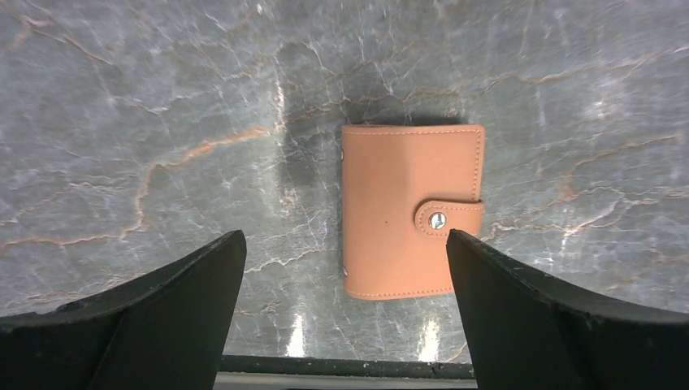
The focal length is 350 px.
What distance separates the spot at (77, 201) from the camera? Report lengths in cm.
Estimated at 21.9 cm.

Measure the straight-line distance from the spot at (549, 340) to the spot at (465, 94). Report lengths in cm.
Somewhere around 15.2 cm.

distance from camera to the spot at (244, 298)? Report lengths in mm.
Somewhere near 241 mm.

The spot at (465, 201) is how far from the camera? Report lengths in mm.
Depth: 196 mm.

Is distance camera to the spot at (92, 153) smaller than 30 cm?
Yes.

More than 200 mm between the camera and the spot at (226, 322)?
No.

